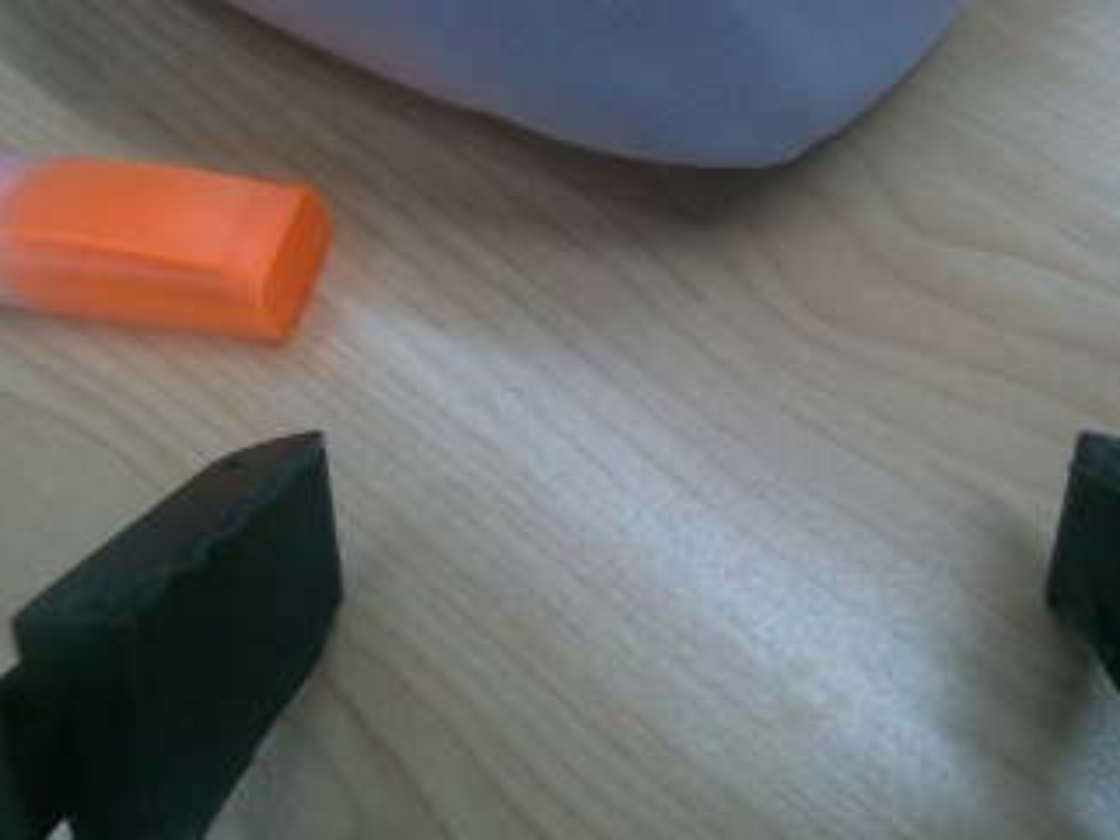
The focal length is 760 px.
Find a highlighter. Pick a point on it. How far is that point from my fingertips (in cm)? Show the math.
Where the fingertips would meet: pixel (685, 463), depth ≈ 11.2 cm
Highlighter: pixel (148, 239), depth ≈ 10.6 cm
Forward = object depth - fingertip depth = 10.6 - 11.2 = -0.6 cm
Right of the fingertips ≈ -7.6 cm
Down from the fingertips ≈ -3.2 cm
Total distance = √(forward² + right² + down²) = √((-0.6)² + (-7.6)² + (-3.2)²) = 8.3 cm
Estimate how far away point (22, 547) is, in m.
0.10
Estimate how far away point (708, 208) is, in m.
0.13
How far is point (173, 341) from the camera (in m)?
0.12
